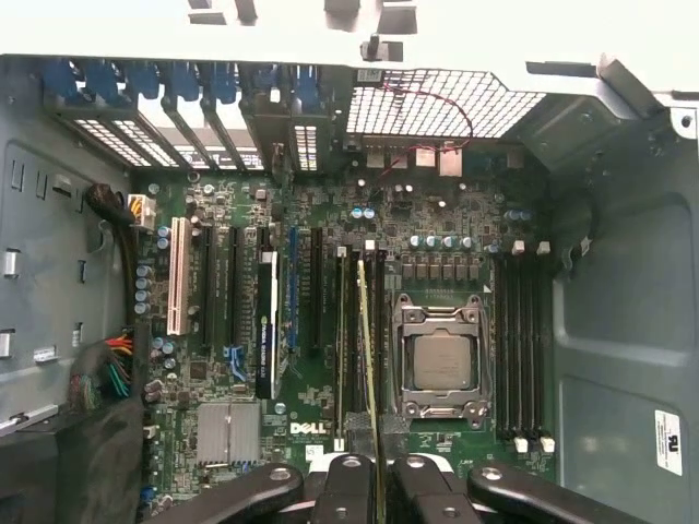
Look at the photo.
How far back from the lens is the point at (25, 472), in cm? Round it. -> 19 centimeters
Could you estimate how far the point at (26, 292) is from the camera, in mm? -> 216 millimeters
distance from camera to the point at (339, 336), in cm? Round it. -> 33 centimeters
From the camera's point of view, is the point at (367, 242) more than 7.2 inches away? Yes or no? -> Yes
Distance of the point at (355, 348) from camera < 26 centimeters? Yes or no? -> No
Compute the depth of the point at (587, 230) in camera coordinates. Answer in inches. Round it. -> 12 inches
